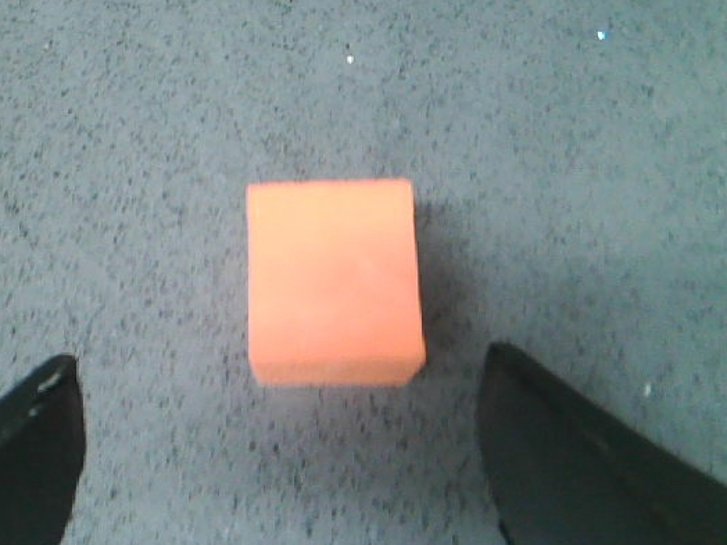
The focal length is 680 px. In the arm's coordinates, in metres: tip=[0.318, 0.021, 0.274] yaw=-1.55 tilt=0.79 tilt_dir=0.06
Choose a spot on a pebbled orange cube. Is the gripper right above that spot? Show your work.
Pebbled orange cube: pixel (333, 261)
Where the gripper would land: (312, 471)
Offset right in the picture ≈ 0.010 m
Offset up in the picture ≈ 0.063 m
Picture right, in the arm's axes = (cos(yaw), sin(yaw)) = (cos(-1.55), sin(-1.55)) = (0.021, -1.000)
Picture up, in the arm's axes = (-sin(yaw), cos(yaw)) = (1.000, 0.021)
Move = offset right · picture right + offset up · picture up = 0.010 · (0.021, -1.000) + 0.063 · (1.000, 0.021) = (0.063, -0.009) m
New position = tip + move = (0.318, 0.021) + (0.063, -0.009) = (0.381, 0.012) m
Length of the move = √(0.063² + (-0.009)²) = 0.064 m
Lined up (within 0.02 m)? 0.064 ≥ 0.02, so no
